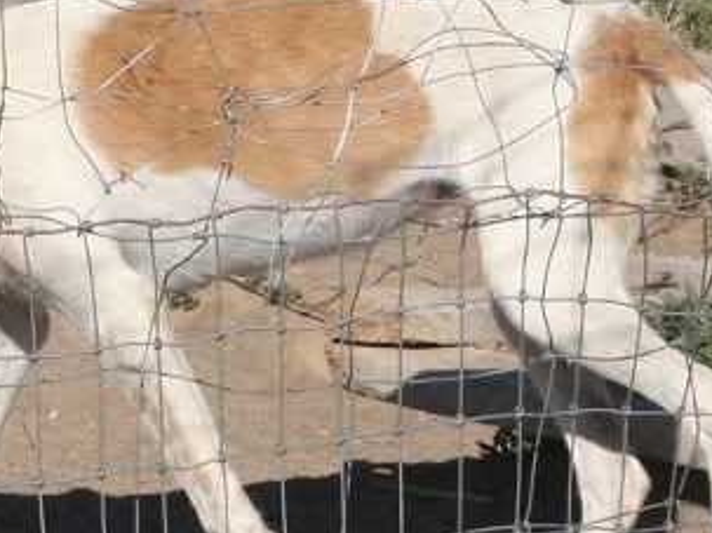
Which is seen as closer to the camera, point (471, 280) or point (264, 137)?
point (264, 137)

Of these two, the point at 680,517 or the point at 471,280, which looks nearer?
the point at 680,517

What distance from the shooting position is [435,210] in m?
5.52

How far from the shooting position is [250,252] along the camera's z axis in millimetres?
5407

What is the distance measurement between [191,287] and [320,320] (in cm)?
146

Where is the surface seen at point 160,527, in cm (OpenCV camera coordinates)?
(-46, 62, 596)

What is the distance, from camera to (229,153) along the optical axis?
5.24 m

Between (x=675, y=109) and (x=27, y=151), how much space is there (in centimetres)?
190

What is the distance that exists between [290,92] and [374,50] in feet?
0.64

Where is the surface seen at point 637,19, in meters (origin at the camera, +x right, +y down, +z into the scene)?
(0.58, -0.51, 5.24)

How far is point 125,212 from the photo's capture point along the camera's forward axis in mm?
5225

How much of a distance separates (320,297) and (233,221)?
5.97 feet

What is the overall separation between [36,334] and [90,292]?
0.56 meters

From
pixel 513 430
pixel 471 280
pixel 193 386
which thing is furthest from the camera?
pixel 471 280

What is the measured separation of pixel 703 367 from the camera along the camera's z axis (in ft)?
17.2

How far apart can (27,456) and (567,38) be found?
6.75 ft

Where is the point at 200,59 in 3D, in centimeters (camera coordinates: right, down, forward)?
(-33, -43, 527)

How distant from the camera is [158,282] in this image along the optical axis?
5.18 m

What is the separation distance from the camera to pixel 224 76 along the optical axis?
5.24m

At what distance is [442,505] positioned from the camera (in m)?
6.15

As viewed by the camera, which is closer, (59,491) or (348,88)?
(348,88)

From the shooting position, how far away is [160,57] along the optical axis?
17.3 ft

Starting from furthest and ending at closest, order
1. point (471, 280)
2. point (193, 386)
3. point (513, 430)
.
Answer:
1. point (471, 280)
2. point (513, 430)
3. point (193, 386)
